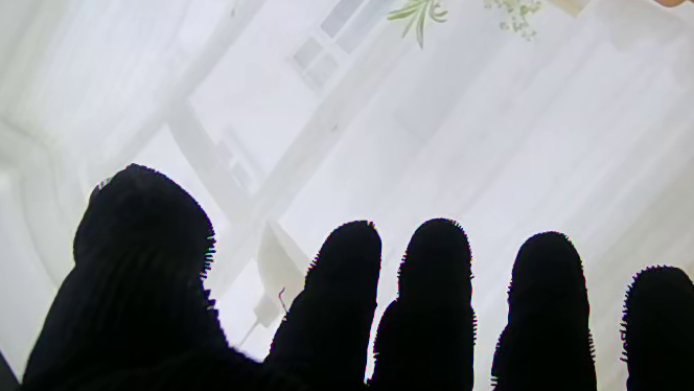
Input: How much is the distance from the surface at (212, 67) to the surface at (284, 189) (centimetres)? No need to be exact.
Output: 24 centimetres
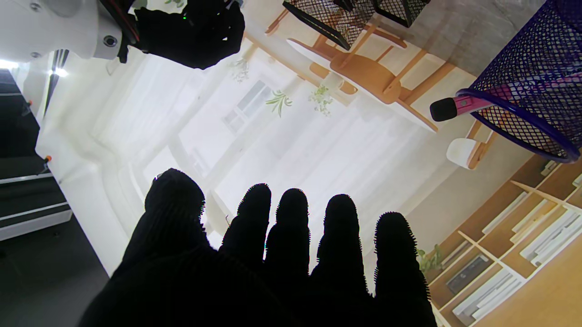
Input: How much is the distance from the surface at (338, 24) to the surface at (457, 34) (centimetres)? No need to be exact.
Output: 17 centimetres
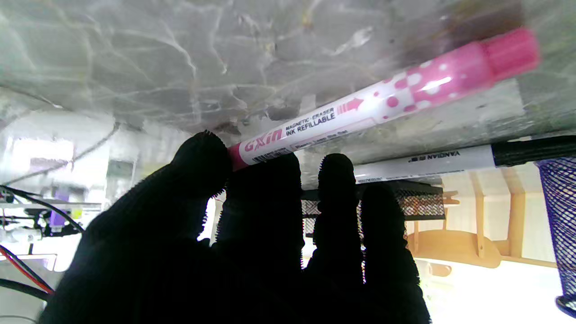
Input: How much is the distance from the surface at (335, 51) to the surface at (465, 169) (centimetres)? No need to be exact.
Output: 12 centimetres
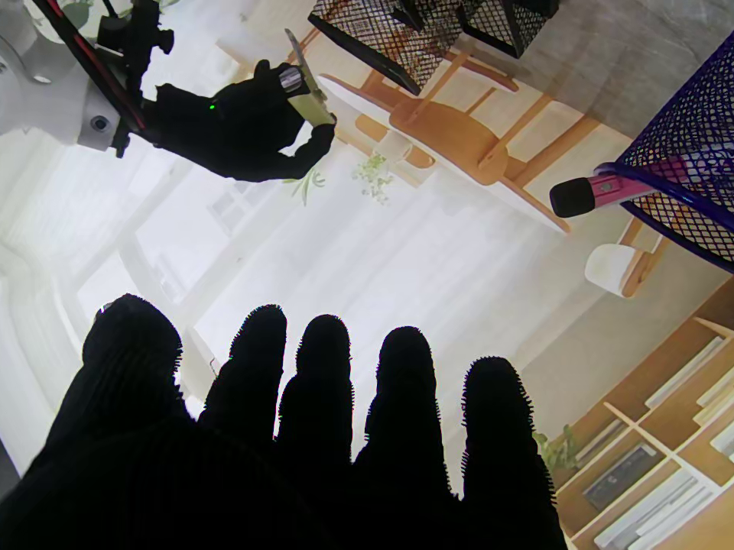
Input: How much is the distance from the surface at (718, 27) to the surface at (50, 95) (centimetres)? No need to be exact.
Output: 39 centimetres
